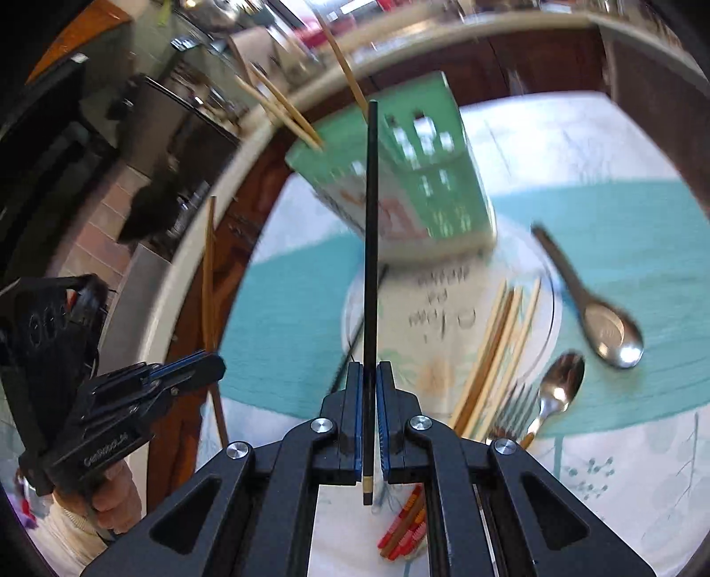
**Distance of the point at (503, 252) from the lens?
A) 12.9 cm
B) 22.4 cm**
B

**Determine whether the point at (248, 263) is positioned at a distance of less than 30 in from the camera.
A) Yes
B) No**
A

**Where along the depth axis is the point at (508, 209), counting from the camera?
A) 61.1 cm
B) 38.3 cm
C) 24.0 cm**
C

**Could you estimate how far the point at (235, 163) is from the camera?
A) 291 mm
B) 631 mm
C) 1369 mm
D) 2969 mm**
B

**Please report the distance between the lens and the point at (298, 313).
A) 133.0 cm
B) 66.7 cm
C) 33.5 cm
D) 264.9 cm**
C

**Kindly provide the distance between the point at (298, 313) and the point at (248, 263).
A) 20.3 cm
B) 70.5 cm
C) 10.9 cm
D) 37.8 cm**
D

